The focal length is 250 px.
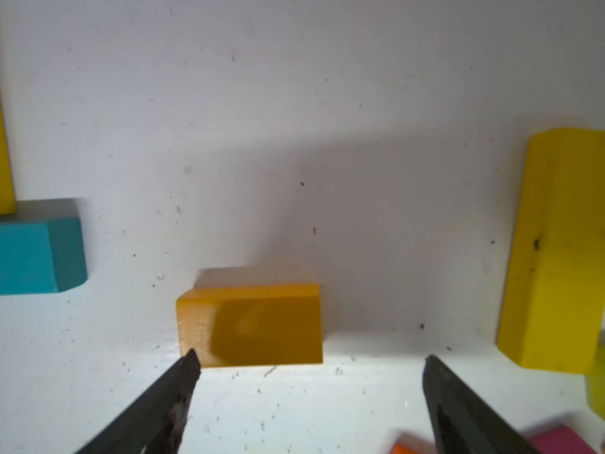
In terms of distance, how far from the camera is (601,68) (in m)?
0.105

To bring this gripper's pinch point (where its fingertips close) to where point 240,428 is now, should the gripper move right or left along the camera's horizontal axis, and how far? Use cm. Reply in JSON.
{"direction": "left", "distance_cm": 3.1}

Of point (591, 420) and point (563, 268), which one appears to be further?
point (591, 420)

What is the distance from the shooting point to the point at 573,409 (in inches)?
4.83

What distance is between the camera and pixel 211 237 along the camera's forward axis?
0.115 metres

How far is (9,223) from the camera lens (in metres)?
0.103

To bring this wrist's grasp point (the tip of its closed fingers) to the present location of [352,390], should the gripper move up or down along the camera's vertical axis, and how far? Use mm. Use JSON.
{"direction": "down", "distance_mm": 24}

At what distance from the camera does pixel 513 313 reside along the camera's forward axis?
0.111 meters

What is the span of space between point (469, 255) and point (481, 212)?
0.062 ft

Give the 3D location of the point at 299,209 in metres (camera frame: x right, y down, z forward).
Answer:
(-0.001, -0.007, 0.114)

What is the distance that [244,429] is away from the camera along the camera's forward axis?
12.6 cm

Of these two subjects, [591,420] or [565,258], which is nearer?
[565,258]

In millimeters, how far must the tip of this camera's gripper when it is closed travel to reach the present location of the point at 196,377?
42

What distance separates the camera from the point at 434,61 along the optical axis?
0.347 feet

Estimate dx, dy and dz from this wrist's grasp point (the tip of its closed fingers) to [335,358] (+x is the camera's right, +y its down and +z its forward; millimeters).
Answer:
(15, 8, 26)

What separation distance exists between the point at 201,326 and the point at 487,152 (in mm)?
139

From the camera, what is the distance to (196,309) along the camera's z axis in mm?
103

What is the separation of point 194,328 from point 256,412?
56 millimetres

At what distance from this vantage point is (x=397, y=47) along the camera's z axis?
105 mm

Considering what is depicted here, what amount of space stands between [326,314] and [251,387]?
0.050 m

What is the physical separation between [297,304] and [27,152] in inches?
5.23

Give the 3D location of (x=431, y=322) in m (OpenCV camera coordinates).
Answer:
(0.060, 0.042, 0.119)

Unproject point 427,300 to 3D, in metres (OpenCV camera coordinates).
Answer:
(0.058, 0.032, 0.118)

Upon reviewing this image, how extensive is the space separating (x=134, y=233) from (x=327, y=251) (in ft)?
0.287
